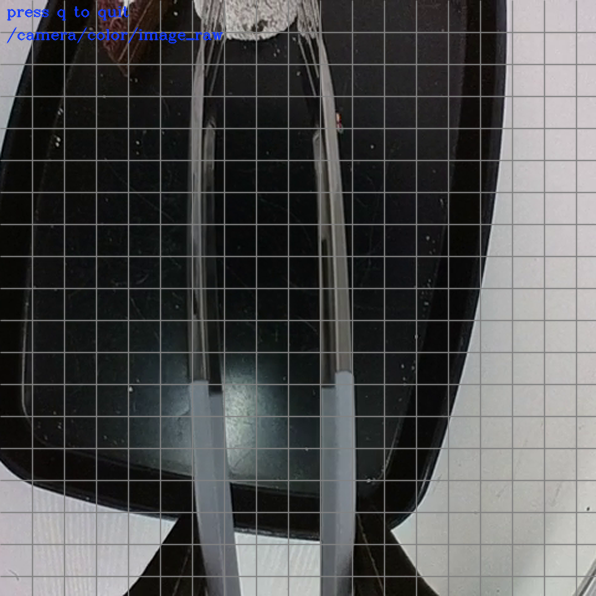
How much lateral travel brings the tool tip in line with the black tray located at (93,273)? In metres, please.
Best guess: 0.094 m to the left.

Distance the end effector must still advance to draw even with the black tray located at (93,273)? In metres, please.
Approx. 0.127 m.

